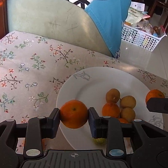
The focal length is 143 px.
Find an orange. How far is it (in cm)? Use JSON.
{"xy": [74, 114], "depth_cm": 14.4}
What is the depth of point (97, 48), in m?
0.36
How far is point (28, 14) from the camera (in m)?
0.35
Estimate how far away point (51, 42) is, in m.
0.36
